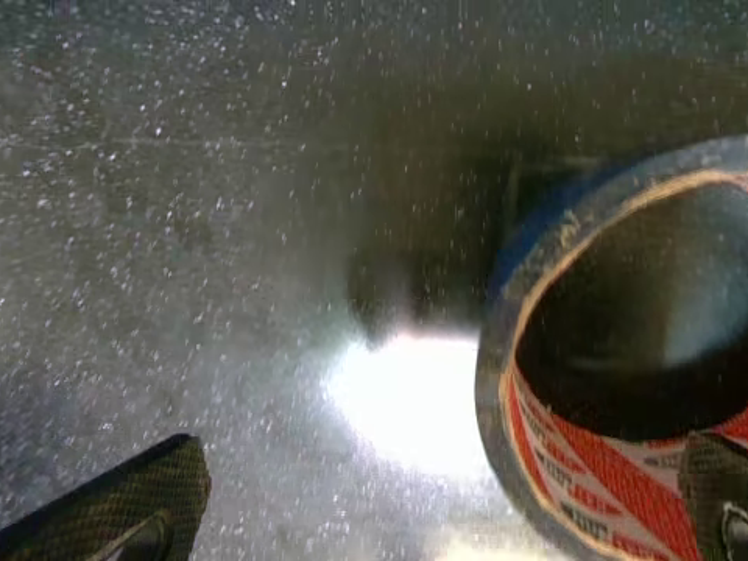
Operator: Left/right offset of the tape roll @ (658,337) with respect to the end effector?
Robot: It comes to 5.7 centimetres to the right.
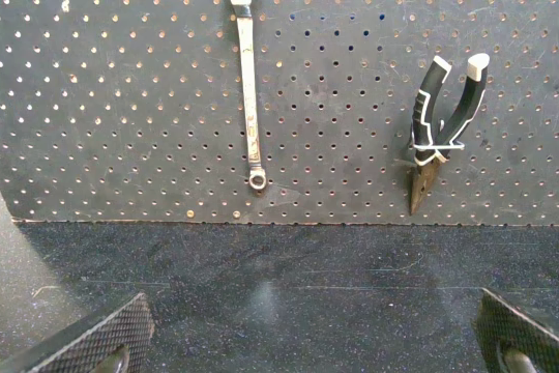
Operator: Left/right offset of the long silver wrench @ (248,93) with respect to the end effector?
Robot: It comes to 6.8 centimetres to the left.
